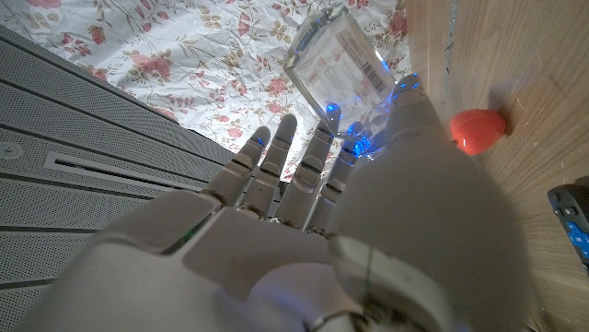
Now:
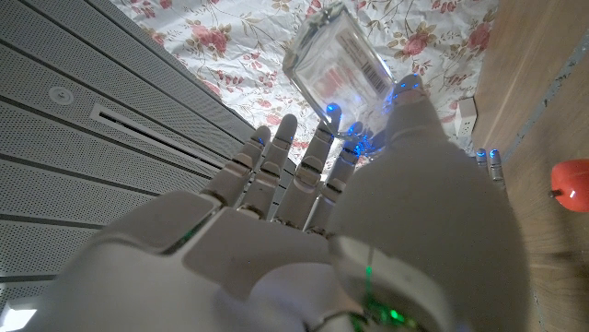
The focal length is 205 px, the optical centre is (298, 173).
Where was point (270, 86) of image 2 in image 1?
[222, 100]
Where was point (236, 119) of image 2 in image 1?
[206, 140]
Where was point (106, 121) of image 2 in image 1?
[63, 167]
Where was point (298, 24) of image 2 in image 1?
[234, 38]
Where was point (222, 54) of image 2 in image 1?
[167, 79]
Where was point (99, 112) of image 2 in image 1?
[55, 160]
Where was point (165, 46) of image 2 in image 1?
[108, 80]
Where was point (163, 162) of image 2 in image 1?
[134, 198]
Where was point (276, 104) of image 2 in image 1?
[234, 117]
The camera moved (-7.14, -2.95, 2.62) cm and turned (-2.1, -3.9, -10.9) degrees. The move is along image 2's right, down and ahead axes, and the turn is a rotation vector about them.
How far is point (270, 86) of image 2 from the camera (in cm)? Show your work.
Match in image 1: (222, 100)
Lens distortion: small, but non-square pixels can throw off triangulation
Estimated depth: about 69.5 cm
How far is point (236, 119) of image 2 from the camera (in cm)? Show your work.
Match in image 1: (206, 140)
Lens distortion: small
Without the rotation = (206, 140) rotated by (2.1, 3.9, 10.9) degrees = (230, 118)
Disparity in x = 230 - 236 = -6 px, too small to triangulate
Estimated depth: about 185.0 cm
